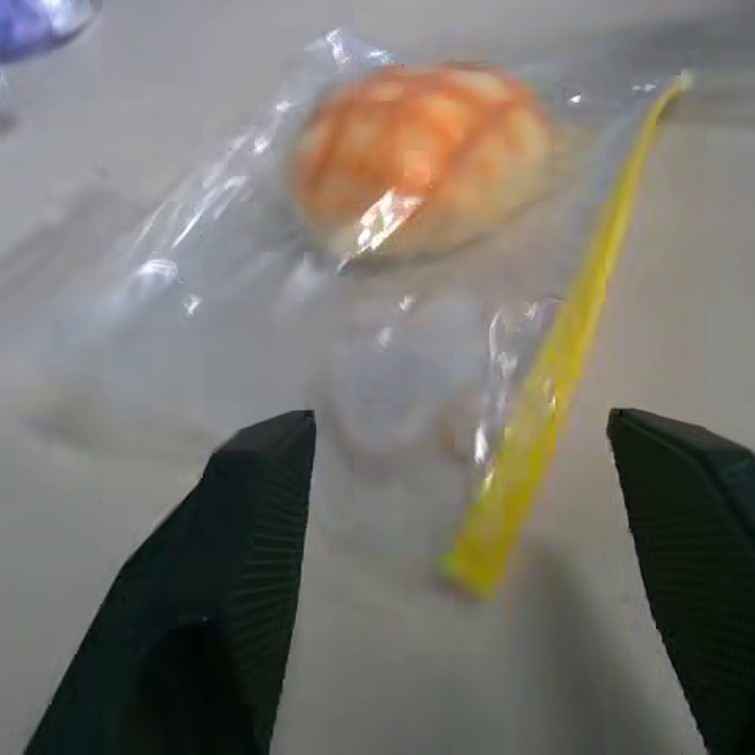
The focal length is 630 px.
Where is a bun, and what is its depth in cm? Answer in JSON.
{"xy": [416, 158], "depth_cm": 19.4}
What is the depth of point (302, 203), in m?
0.21
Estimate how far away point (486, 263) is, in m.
0.18
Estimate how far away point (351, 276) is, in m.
0.20
